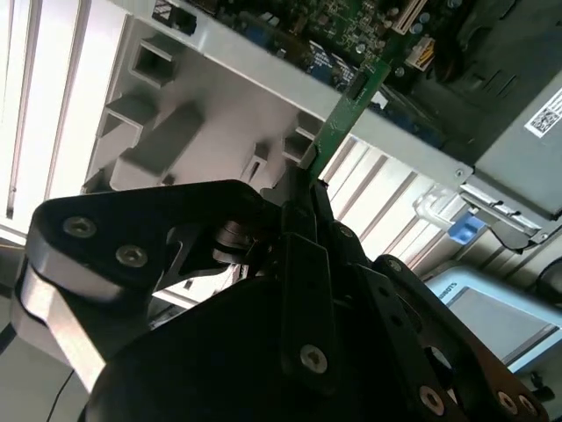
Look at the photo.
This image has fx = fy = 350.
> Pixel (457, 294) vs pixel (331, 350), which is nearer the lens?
pixel (331, 350)
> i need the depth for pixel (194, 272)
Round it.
11cm
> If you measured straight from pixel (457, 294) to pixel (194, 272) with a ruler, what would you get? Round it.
41cm
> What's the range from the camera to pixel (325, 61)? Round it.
21cm
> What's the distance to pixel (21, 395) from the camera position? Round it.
146cm
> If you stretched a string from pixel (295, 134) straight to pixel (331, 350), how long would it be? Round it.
29cm
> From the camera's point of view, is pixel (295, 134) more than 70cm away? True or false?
false
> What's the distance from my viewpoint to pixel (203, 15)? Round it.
16cm
